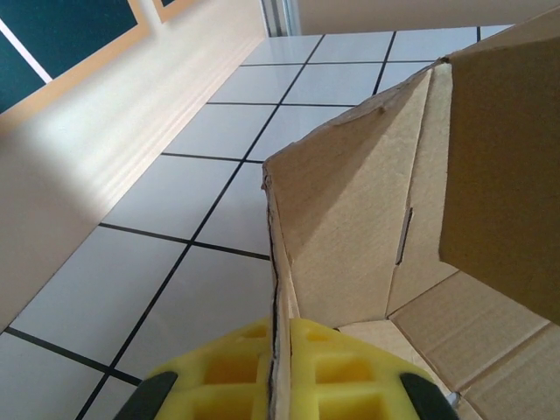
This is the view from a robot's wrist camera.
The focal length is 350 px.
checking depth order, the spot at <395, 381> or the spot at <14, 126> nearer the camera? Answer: The spot at <395, 381>
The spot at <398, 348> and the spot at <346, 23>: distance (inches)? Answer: About 19.4 inches
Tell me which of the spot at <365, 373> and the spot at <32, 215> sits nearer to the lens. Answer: The spot at <365, 373>
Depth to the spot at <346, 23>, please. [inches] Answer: About 20.4 inches
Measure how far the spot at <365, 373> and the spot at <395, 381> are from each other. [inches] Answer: About 0.3 inches
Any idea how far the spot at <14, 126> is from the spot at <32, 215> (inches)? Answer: About 2.5 inches
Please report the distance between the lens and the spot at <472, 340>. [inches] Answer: About 7.0 inches
